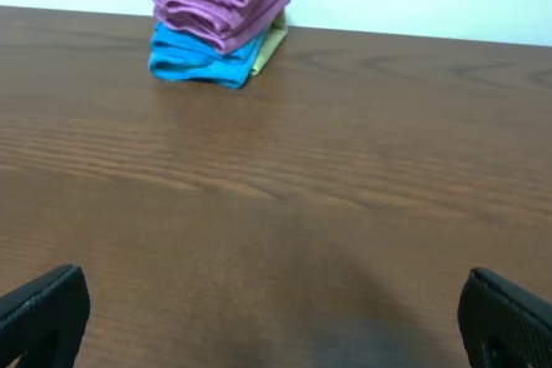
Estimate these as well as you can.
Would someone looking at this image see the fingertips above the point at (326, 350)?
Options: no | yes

yes

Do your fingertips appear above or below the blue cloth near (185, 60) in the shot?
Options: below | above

below

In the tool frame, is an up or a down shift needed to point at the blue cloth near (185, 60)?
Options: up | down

down

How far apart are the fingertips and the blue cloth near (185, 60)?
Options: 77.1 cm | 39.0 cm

39.0 cm

